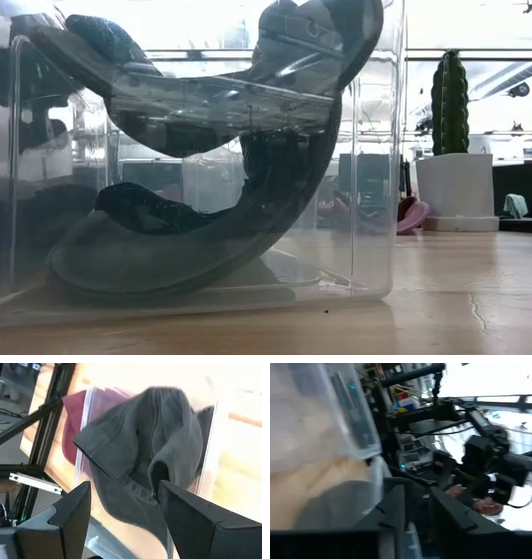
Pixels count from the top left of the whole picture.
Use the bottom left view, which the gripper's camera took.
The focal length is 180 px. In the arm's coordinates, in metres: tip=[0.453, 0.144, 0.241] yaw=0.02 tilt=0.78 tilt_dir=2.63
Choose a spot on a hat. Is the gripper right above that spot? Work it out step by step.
Hat: at (145, 434)
Where the gripper would land: (213, 473)
Error right in the picture ~ -0.061 m
Error up in the picture ~ 0.056 m
Picture right, in the arm's axes = (cos(yaw), sin(yaw)) = (cos(0.02), sin(0.02)) = (1.000, 0.020)
Picture up, in the arm's axes = (-sin(yaw), cos(yaw)) = (-0.020, 1.000)
Move = error right * picture right + error up * picture up = -0.061 * (1.000, 0.020) + 0.056 * (-0.020, 1.000) = (-0.062, 0.055) m
Goal = tip + move = (0.453, 0.144) + (-0.062, 0.055) = (0.391, 0.199) m
Length of the move = sqrt((-0.062)**2 + 0.055**2) = 0.083 m
Lined up (within 0.02 m)? 0.083 >= 0.02, so no
